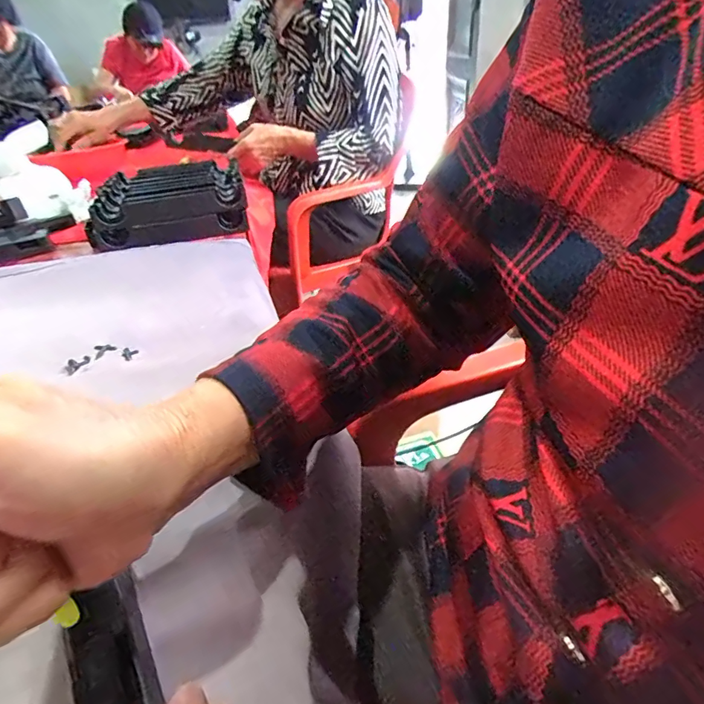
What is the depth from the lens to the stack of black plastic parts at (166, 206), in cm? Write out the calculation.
Edges: (86, 221), (247, 200)
Actual size across the view ≈ 23.4 cm
Size in pixels = √((247 - 86)² + (221 - 200)²) = 162 px
Focal length ≈ 460 px
Depth = focal length · actual size / size in pixels = 460 · 23.4 / 162 = 66.4 cm
